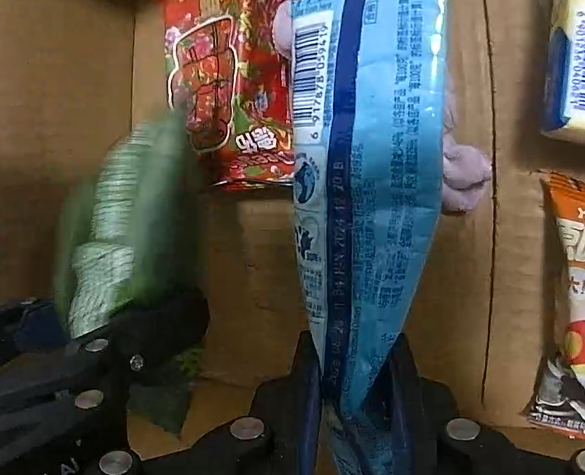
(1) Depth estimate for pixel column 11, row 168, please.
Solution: 17.1cm.
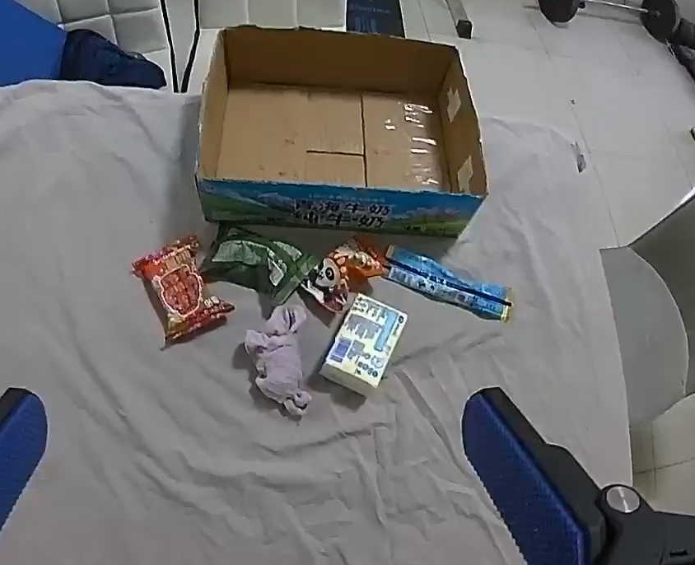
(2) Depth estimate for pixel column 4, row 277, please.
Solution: 52.6cm.
